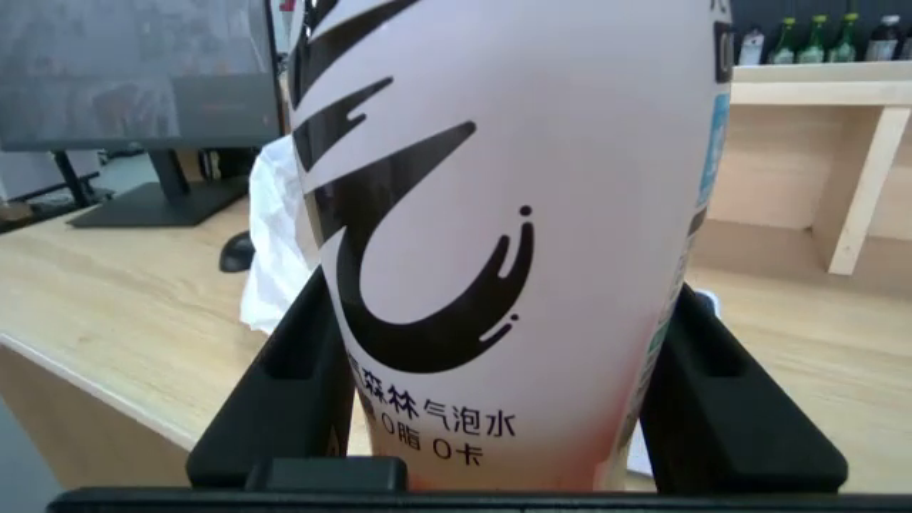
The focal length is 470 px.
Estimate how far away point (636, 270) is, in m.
0.067
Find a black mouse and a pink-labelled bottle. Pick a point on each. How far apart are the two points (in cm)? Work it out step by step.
Black mouse: at (235, 257), depth: about 57.1 cm
Pink-labelled bottle: at (508, 121), depth: about 5.6 cm
Gap in the image plane: about 27.6 cm
Depth gap = 57.1 - 5.6 = 51.5 cm
Distance = sqrt(gap in the image plane^2 + depth gap^2) = sqrt(27.6^2 + 51.5^2) = 58.4 cm
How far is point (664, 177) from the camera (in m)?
0.061
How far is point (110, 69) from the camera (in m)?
0.721
